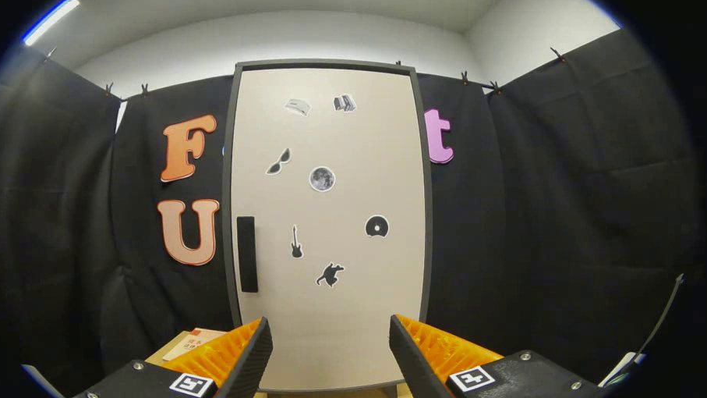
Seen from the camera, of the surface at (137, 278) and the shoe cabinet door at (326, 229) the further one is the surface at (137, 278).
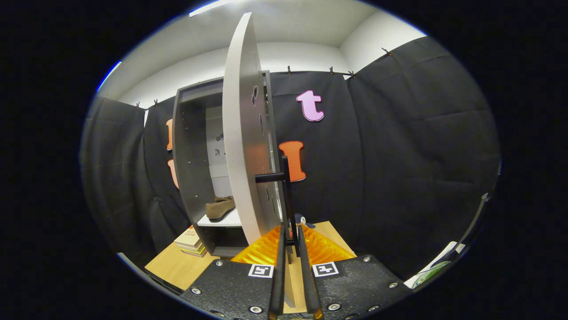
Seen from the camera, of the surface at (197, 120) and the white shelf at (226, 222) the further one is the surface at (197, 120).
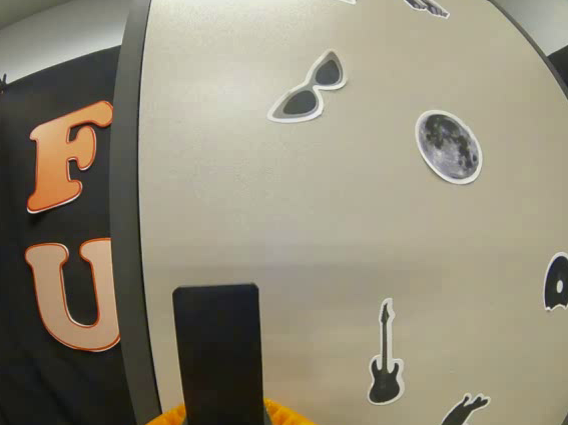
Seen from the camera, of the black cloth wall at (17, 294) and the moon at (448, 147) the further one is the black cloth wall.
